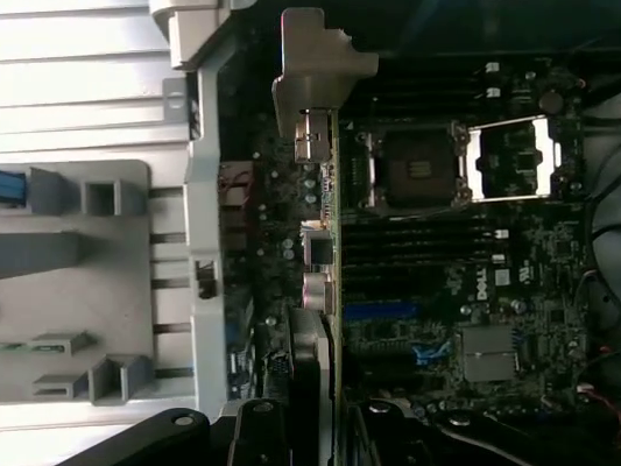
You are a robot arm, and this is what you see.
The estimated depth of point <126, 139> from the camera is 39 centimeters.
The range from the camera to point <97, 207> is 36 centimeters.
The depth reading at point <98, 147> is 39 centimeters.
